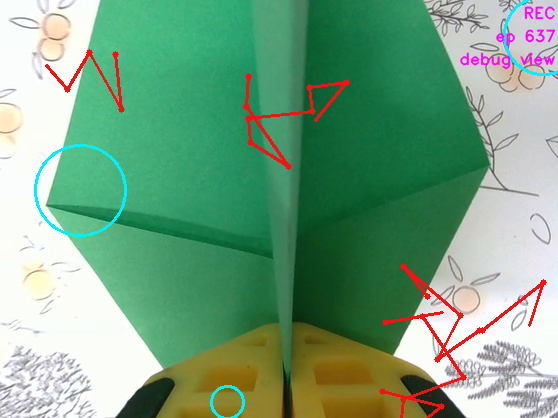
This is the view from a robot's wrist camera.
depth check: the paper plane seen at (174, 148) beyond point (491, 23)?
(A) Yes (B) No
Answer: B
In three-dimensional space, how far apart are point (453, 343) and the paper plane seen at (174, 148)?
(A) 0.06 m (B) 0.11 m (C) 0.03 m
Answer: B
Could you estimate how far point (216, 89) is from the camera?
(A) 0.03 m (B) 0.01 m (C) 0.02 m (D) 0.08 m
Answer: D
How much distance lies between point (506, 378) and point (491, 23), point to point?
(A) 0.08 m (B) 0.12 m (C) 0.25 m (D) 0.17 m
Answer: B
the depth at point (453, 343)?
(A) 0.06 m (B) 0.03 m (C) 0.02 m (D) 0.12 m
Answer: D
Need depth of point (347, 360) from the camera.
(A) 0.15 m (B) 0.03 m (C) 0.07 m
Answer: C
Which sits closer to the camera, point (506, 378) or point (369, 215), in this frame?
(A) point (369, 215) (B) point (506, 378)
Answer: A
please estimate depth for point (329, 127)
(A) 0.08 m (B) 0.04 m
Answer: A
